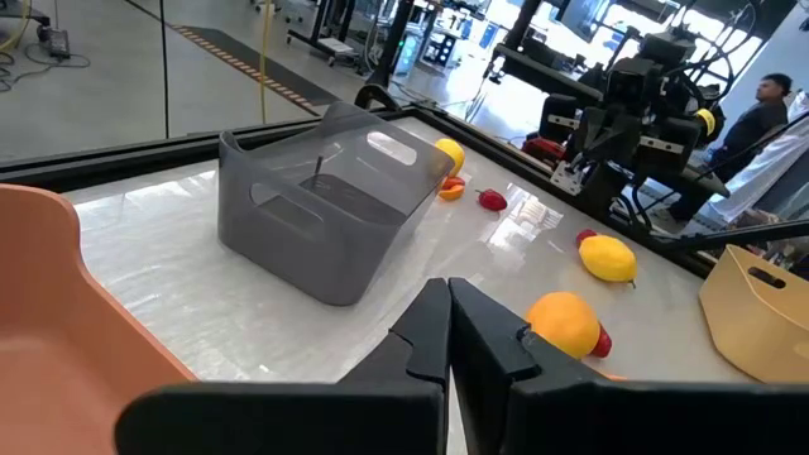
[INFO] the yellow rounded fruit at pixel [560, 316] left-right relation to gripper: Right
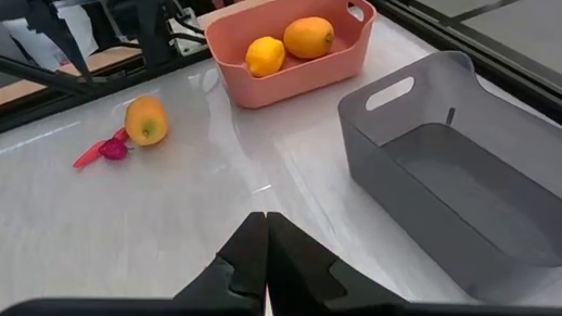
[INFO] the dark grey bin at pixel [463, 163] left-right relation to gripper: Right
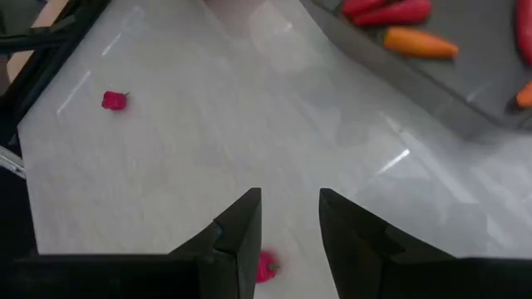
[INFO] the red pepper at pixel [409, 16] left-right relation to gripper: Right
